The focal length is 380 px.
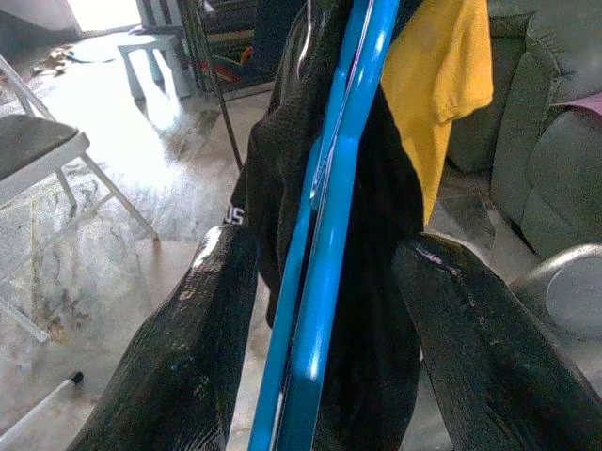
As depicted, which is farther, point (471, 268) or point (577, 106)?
point (577, 106)

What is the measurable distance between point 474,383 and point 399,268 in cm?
3.8

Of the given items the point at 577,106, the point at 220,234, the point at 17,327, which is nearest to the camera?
the point at 220,234

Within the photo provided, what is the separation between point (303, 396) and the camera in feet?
0.293

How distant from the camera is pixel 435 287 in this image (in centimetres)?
7.9

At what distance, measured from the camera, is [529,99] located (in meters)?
0.916

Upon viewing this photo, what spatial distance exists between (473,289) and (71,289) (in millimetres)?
1238

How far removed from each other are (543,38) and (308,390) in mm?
1018

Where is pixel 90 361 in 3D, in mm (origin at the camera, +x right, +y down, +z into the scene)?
(-520, 330, 922)

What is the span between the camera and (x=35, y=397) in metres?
0.868

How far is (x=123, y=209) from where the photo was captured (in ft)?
4.322

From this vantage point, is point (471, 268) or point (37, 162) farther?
point (37, 162)

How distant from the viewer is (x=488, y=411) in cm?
6.1

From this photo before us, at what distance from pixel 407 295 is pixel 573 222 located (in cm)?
96.1

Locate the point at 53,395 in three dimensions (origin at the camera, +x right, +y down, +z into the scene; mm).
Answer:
(-543, 366, 819)

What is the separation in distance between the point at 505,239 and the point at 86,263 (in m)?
1.247

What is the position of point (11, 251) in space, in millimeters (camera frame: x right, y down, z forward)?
(-934, 82, 1210)

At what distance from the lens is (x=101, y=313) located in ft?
3.332

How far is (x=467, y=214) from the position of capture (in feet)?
3.903

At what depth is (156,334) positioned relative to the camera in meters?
0.062

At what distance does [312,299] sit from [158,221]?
1.256 m

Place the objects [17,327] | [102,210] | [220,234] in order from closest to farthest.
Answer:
[220,234], [17,327], [102,210]
